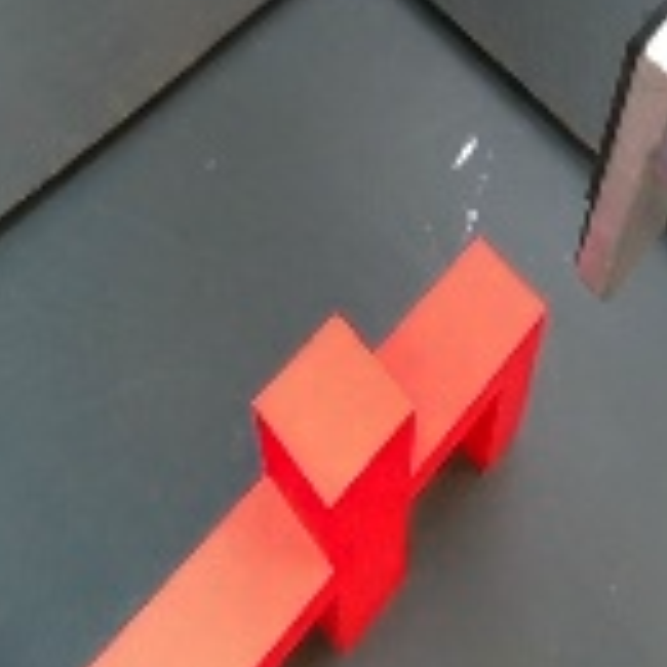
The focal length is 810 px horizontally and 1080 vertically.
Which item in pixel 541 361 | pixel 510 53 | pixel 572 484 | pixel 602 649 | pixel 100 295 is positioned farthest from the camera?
pixel 510 53

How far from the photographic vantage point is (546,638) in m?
0.283

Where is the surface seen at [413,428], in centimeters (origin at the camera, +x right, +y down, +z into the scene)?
(2.1, 1.8, 21.6)

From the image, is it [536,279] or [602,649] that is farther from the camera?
[536,279]

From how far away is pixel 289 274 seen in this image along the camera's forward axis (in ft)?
1.141

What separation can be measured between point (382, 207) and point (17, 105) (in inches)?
6.42

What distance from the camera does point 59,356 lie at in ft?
1.103

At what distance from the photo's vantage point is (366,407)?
0.209 m

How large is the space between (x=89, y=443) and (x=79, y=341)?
0.036 m

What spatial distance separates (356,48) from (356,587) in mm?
224

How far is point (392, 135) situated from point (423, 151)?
0.016 m

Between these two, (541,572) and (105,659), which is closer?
(105,659)

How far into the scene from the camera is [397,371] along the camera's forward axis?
0.824 ft

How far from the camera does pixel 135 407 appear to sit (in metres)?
0.326

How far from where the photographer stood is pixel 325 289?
344 millimetres

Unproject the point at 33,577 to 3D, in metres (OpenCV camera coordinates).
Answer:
(-0.107, 0.064, 0.301)

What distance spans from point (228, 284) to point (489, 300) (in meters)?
0.130

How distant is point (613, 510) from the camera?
30.0 centimetres

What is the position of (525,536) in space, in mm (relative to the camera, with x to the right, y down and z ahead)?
(71, 55, 298)

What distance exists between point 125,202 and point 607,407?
219 mm

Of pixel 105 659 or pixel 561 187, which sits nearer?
pixel 105 659

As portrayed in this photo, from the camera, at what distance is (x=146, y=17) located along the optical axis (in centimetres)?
37.4

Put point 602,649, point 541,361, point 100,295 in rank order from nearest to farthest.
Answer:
1. point 602,649
2. point 541,361
3. point 100,295
